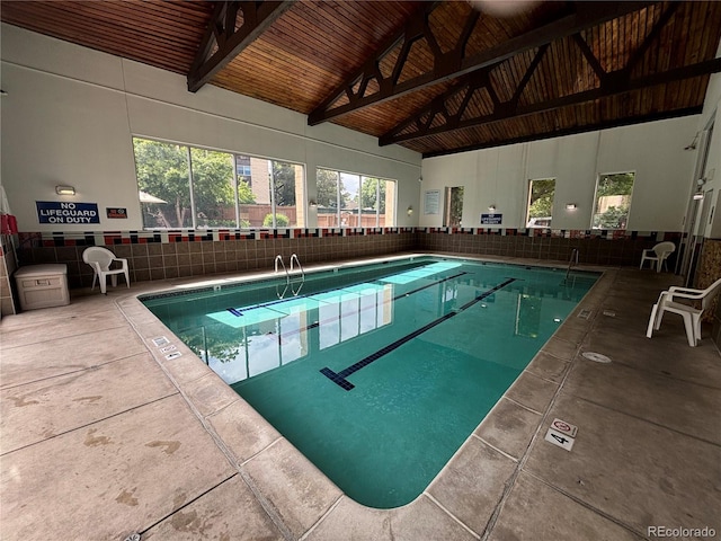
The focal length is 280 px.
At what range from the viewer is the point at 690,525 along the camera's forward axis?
3.31 ft

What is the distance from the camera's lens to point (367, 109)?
671cm

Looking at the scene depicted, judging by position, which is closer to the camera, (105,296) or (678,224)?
(105,296)

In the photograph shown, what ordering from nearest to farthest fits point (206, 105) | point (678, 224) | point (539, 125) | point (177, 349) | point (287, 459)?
1. point (287, 459)
2. point (177, 349)
3. point (206, 105)
4. point (678, 224)
5. point (539, 125)

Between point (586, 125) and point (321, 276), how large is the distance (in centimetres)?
734

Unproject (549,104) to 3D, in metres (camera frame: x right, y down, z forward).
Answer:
(3.53, -3.10, 5.30)

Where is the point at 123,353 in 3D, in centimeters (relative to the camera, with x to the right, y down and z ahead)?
(-191, 67, 228)

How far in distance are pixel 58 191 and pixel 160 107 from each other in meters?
1.93

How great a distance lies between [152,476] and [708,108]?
29.1 ft

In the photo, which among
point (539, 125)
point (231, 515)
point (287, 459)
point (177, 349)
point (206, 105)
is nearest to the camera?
point (231, 515)

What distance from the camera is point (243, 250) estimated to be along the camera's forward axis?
586 cm

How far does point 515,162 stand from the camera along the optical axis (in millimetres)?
8078

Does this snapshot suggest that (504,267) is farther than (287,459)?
Yes

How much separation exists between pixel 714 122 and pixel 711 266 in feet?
10.3

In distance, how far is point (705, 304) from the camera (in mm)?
2486

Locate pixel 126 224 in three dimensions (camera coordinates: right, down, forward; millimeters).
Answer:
(-3730, -728, 4523)

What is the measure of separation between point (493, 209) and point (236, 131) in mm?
7205

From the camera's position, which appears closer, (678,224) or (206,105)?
(206,105)

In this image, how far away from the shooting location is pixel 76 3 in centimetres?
329

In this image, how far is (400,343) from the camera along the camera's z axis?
3.13 meters

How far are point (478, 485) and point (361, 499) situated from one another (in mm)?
564

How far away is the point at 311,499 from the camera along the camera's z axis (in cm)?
109

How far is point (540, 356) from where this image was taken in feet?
7.52
